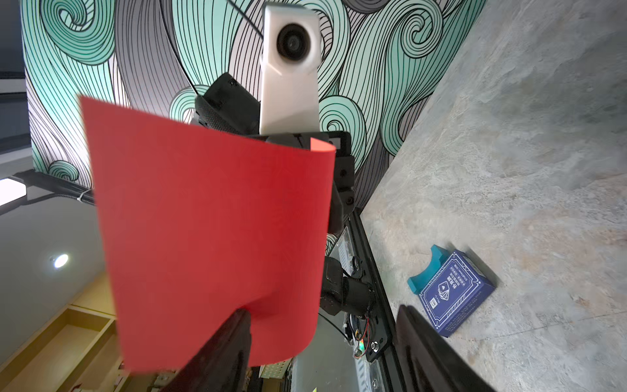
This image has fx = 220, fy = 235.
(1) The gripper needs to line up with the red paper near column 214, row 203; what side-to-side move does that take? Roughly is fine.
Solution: My estimate is 0.04 m to the left.
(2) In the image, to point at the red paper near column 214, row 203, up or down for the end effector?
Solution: Up, toward the red paper near column 214, row 203.
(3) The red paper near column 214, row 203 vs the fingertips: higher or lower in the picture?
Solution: In the picture, the red paper near column 214, row 203 appears higher than the fingertips.
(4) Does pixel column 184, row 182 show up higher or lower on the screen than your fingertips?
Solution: In the photo, pixel column 184, row 182 appears higher than the fingertips.
